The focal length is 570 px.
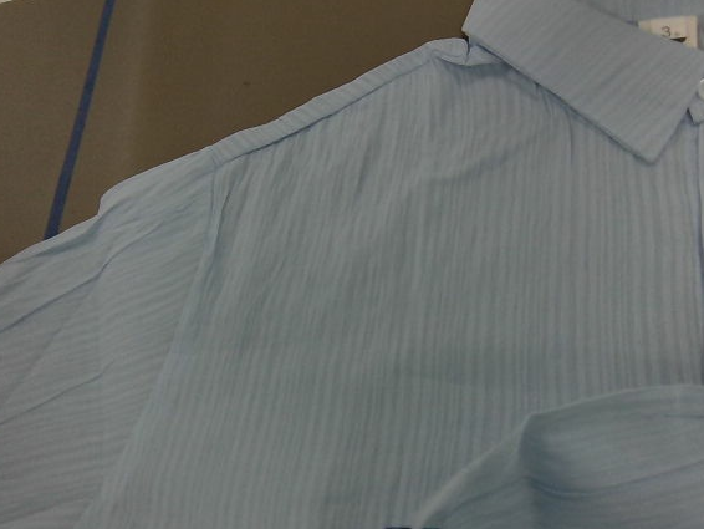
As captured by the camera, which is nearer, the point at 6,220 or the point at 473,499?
the point at 473,499

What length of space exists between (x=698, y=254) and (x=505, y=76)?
12.5 cm

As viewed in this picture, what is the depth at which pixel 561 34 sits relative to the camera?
0.278 m

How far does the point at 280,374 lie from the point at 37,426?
13.8 centimetres

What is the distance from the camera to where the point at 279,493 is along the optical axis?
251 millimetres

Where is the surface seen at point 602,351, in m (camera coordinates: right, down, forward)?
(0.101, 0.035, 0.231)

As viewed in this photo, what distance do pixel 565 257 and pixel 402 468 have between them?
0.373 feet

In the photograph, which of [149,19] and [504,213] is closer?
[504,213]

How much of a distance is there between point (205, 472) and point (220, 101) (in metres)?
0.208

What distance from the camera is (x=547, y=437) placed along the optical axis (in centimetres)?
21.5

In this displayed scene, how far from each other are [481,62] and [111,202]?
223 mm

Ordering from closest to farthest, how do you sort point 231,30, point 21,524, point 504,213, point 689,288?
point 689,288
point 504,213
point 21,524
point 231,30

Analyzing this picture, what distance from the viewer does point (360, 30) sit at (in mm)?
329

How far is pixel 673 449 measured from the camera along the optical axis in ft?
0.681

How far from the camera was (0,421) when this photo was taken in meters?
0.313

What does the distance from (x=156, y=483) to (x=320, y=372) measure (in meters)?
0.092

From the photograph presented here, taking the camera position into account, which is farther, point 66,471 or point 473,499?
point 66,471

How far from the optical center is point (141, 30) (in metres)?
0.387

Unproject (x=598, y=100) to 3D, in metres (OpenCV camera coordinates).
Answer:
(0.115, -0.076, 0.264)

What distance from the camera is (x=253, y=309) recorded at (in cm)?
28.7

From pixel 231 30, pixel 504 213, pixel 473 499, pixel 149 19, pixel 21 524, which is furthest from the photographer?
pixel 149 19

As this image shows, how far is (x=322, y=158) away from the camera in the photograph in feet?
1.003

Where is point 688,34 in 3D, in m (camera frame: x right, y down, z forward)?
(0.159, -0.109, 0.266)
